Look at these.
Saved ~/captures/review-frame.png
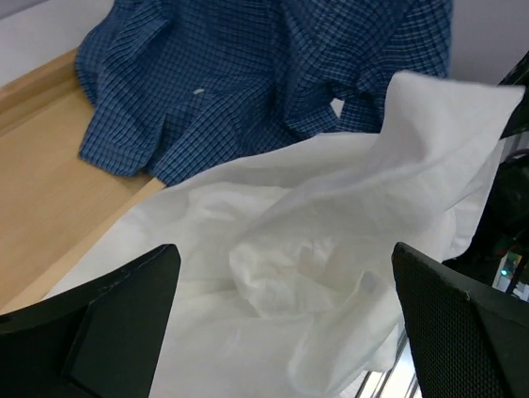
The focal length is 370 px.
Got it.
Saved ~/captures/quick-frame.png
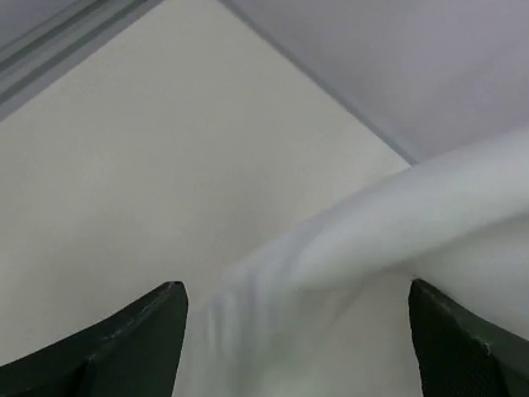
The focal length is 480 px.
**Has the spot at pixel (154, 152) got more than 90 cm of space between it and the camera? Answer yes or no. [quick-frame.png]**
No

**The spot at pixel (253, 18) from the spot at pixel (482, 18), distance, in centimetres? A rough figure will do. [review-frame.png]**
39

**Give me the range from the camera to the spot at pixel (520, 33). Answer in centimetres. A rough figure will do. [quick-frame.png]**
51

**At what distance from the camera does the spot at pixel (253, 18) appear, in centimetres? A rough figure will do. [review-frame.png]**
46

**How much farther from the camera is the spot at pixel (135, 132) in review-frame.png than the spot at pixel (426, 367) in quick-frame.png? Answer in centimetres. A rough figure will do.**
33

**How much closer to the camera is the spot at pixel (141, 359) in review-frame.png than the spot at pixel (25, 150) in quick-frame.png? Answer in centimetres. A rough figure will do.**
31

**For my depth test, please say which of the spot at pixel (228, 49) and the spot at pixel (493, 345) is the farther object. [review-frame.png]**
spot at pixel (228, 49)

